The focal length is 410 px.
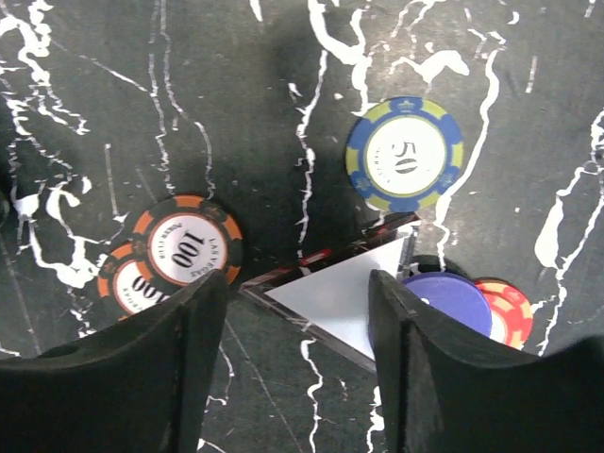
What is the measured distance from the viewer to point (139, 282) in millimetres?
159

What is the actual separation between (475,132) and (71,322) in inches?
6.77

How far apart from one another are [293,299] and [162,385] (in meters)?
0.075

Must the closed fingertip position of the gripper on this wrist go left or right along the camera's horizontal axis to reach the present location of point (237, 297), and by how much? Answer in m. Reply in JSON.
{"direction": "left", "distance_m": 0.023}

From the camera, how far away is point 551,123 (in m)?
0.136

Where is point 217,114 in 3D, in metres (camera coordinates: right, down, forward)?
(-0.028, -0.037, 0.138)

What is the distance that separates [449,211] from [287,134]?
65mm

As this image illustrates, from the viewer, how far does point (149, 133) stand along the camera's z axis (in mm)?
141

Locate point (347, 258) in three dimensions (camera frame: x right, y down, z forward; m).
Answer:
(0.017, 0.012, 0.152)

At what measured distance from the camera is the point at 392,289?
117 millimetres

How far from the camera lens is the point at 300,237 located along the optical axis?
153mm

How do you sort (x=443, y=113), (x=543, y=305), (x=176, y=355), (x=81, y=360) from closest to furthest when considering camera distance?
(x=81, y=360), (x=176, y=355), (x=443, y=113), (x=543, y=305)

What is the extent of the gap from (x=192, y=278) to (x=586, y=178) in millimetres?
149

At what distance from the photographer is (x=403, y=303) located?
0.105 metres

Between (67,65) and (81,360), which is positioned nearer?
(81,360)

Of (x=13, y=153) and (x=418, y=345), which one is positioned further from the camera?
(x=13, y=153)

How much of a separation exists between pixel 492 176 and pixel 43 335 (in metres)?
0.188

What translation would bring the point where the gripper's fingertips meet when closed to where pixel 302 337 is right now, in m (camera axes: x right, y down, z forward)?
(0.003, 0.027, 0.020)

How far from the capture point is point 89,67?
0.134 meters

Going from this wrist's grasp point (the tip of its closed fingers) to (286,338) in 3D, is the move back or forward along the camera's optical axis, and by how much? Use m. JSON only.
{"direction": "forward", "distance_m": 0.020}

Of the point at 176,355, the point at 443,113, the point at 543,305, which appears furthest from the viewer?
the point at 543,305

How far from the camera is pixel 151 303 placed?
0.533ft

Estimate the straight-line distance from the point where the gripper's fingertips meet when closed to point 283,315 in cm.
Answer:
2.3

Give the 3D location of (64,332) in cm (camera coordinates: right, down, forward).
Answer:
(-9.8, 4.4, 17.1)

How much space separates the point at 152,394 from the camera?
8.3 cm
